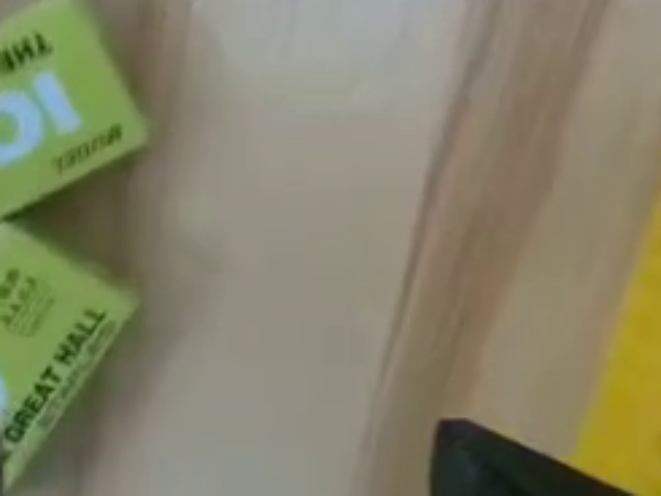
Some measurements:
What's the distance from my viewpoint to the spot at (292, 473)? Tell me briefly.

Roughly 20.9 centimetres from the viewpoint.

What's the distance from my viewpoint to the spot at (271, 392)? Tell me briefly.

Roughly 20.5 centimetres from the viewpoint.

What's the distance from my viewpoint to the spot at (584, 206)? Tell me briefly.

Roughly 21.6 centimetres from the viewpoint.

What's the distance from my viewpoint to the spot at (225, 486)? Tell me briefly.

Roughly 20.5 centimetres from the viewpoint.

